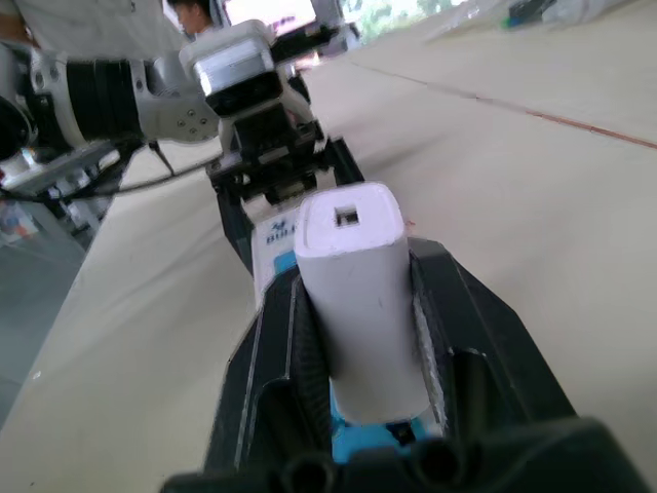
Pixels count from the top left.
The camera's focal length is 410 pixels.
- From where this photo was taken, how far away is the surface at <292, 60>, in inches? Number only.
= 8.1
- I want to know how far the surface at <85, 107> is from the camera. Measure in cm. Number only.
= 26.9
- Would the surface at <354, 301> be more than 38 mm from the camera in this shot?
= yes
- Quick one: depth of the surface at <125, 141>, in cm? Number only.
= 29.9
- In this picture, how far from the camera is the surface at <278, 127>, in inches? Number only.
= 9.7
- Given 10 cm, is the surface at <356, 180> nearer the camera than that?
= no
